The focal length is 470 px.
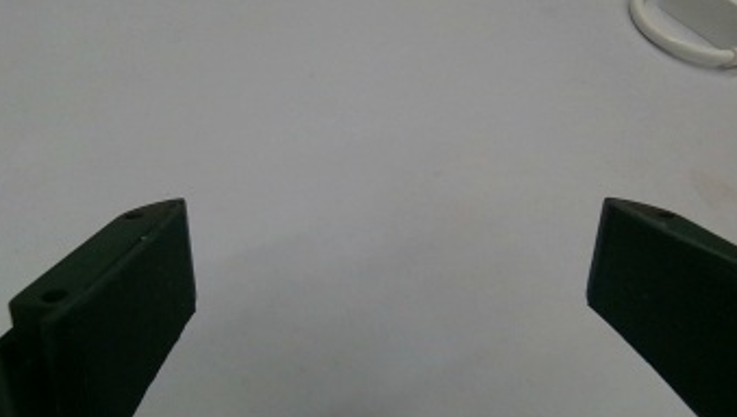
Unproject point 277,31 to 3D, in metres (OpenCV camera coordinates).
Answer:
(-0.047, -0.090, 0.241)

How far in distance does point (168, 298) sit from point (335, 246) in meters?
0.09

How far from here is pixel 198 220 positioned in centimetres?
17.1

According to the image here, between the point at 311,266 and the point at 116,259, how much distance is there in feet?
0.31

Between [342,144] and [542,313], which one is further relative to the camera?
[342,144]

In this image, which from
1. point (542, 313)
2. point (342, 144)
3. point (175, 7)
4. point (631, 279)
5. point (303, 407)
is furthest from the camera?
point (175, 7)

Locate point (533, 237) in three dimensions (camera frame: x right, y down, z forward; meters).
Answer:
(0.064, 0.011, 0.184)

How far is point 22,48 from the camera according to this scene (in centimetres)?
21.2

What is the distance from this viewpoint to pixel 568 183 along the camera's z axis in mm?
204

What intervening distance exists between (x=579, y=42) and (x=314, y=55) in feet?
0.50

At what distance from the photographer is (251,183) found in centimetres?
18.3

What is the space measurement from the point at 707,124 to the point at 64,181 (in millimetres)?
295

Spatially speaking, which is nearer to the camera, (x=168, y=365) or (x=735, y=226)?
(x=168, y=365)

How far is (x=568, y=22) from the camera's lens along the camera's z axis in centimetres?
28.3

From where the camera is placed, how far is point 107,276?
69mm

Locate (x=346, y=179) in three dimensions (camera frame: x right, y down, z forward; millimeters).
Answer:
(-9, -12, 190)

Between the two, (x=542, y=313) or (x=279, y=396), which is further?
(x=542, y=313)

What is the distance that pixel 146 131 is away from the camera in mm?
192

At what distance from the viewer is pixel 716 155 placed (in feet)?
0.75

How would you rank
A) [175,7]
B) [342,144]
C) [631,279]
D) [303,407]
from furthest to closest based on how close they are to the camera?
1. [175,7]
2. [342,144]
3. [303,407]
4. [631,279]

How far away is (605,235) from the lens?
0.10m

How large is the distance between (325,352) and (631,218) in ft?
0.32

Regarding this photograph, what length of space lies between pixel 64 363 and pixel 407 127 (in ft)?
0.56
